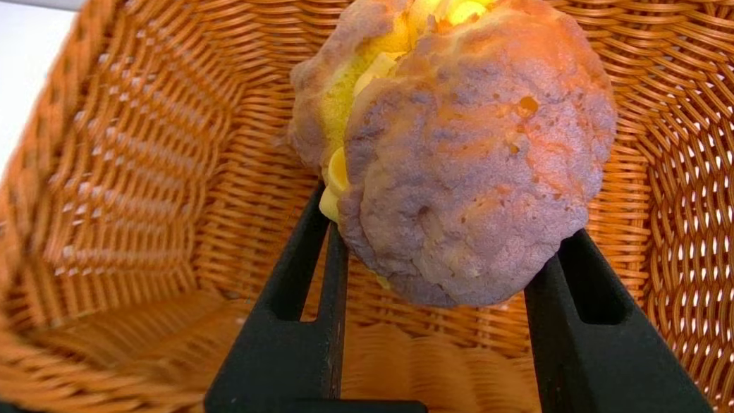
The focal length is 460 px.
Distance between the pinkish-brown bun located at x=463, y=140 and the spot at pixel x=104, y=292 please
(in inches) 6.6 inches
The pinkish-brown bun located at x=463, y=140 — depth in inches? 2.9 inches
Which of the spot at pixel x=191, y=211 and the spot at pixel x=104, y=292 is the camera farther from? The spot at pixel x=191, y=211
